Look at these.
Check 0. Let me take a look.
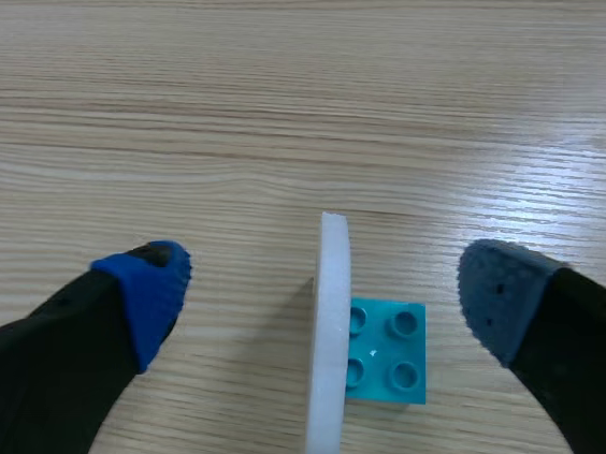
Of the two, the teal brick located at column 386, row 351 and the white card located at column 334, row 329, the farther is the teal brick.
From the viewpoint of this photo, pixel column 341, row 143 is 18.4 cm away.
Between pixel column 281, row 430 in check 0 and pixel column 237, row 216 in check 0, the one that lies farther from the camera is pixel column 237, row 216 in check 0.
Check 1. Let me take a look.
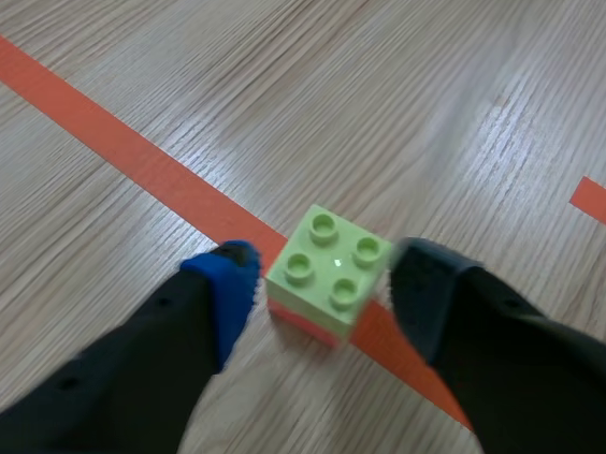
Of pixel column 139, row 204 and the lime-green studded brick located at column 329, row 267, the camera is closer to the lime-green studded brick located at column 329, row 267.
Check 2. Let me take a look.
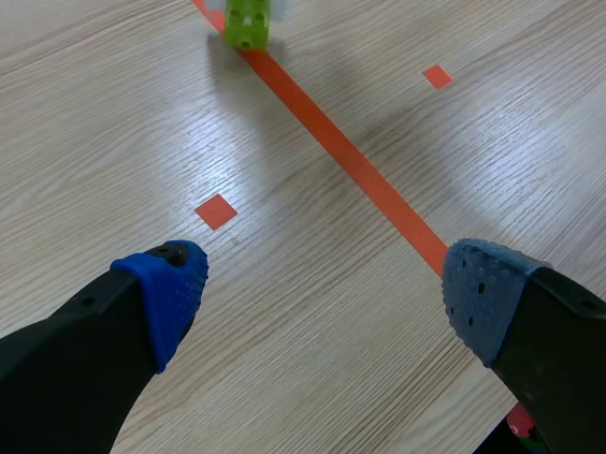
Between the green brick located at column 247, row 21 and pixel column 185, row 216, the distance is 15.0 cm.
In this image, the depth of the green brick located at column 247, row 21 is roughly 30.4 cm.
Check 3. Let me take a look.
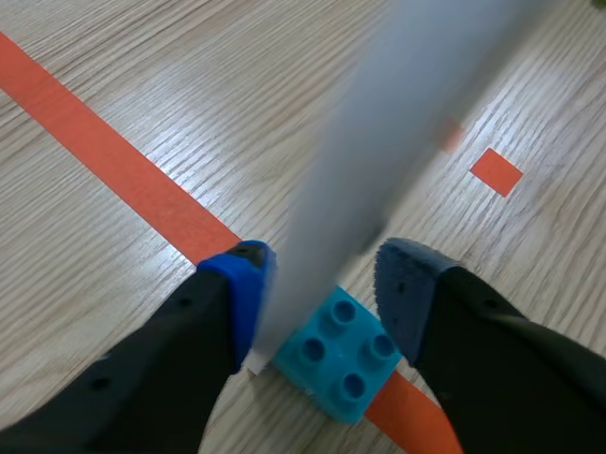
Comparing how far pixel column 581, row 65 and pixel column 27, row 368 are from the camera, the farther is pixel column 581, row 65.
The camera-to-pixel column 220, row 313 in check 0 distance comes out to 16.2 cm.
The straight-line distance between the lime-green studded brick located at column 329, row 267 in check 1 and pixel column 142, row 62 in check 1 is 15.4 cm.
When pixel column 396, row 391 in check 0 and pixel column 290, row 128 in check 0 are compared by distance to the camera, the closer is pixel column 396, row 391 in check 0.
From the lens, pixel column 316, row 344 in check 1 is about 16.2 cm away.
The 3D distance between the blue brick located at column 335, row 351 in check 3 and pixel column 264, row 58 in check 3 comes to 14.7 cm.
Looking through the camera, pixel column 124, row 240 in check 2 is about 25.5 cm away.
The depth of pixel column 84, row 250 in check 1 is 17.2 cm.
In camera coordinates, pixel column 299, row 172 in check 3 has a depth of 18.5 cm.
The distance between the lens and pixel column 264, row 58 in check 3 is 20.9 cm.
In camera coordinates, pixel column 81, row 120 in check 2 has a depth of 28.2 cm.
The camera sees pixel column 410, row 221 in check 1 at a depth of 18.7 cm.
